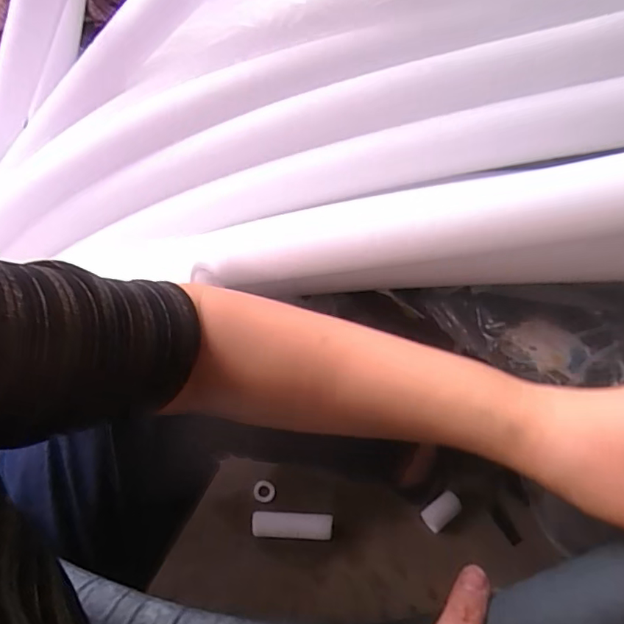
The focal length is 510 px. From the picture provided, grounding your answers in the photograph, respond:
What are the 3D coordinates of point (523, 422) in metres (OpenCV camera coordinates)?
(0.096, 0.051, 0.239)

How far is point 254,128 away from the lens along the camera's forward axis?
419mm

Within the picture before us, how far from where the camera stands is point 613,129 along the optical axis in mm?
341

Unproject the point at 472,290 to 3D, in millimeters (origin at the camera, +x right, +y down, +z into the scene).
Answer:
(130, -17, 425)

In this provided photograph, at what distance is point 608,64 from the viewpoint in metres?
0.33

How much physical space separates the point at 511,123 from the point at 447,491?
808 millimetres

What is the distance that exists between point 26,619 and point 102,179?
1.223ft

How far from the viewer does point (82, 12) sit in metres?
0.75

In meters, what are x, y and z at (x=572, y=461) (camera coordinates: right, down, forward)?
(0.111, 0.064, 0.224)

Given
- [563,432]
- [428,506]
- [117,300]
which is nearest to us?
[563,432]

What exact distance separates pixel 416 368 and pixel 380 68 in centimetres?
24.6

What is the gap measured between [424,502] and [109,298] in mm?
894

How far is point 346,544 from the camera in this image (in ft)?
3.25

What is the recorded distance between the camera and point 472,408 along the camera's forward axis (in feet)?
0.82

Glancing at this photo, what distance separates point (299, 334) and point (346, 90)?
8.35 inches

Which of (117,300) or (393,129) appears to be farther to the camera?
(393,129)

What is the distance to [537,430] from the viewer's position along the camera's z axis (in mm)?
235

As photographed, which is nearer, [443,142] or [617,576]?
[617,576]

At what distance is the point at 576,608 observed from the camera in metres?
0.25

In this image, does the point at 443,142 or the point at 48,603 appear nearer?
the point at 48,603

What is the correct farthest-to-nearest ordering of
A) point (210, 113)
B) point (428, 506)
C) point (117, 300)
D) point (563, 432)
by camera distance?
point (428, 506), point (210, 113), point (117, 300), point (563, 432)

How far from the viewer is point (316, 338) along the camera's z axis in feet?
0.94

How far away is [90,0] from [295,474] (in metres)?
0.90
